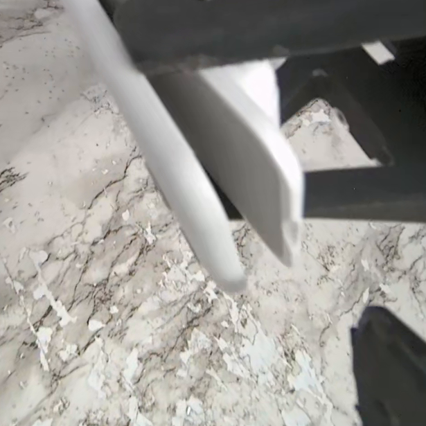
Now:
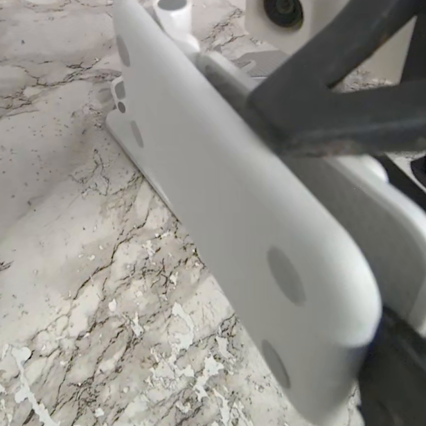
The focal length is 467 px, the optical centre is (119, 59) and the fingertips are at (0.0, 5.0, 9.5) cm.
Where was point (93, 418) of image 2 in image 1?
[108, 314]
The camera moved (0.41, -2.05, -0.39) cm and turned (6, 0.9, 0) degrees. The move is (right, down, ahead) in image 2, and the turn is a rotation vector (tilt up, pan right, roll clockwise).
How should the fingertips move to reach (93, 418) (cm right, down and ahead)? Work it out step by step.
Match in image 1: (108, 314)
Lens distortion: small, but non-square pixels can throw off triangulation
Depth by eye ~ 26.1 cm
Right of the camera ~ -1.5 cm
Down from the camera ~ 18.8 cm
From the fingertips = (right, down, depth) - fingertips = (-1.5, 18.8, 26.1) - (0.0, 5.0, 9.5) = (-1.5, 13.8, 16.6) cm
Between the fingers? no
